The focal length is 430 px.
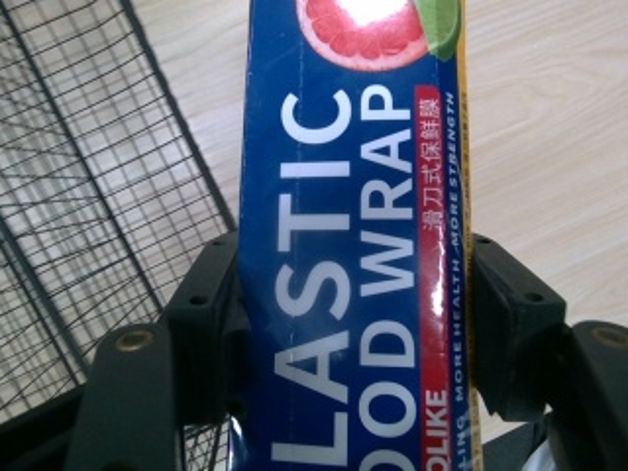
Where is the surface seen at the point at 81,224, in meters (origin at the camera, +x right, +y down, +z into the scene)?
(-0.154, -0.007, 0.277)

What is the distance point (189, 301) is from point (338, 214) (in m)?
0.03

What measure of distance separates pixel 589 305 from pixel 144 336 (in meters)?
0.37

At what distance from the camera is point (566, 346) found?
0.230 ft

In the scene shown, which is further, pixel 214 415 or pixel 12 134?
pixel 12 134

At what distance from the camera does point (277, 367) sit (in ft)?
0.26

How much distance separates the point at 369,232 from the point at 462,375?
31 millimetres

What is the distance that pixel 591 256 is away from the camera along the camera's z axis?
1.117 ft

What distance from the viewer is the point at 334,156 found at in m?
0.08

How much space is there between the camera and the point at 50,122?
268 millimetres

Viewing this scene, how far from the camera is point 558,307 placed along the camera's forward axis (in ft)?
0.23

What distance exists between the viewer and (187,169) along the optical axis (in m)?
0.29

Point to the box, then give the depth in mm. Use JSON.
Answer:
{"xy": [358, 256], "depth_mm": 81}

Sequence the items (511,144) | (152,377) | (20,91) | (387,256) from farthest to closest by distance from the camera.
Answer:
1. (511,144)
2. (20,91)
3. (387,256)
4. (152,377)

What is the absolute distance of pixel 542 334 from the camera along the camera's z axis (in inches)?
2.85

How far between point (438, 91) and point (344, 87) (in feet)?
0.06

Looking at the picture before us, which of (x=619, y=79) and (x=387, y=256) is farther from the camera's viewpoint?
(x=619, y=79)

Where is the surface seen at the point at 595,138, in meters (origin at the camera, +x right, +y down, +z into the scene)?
(0.217, -0.075, 0.330)
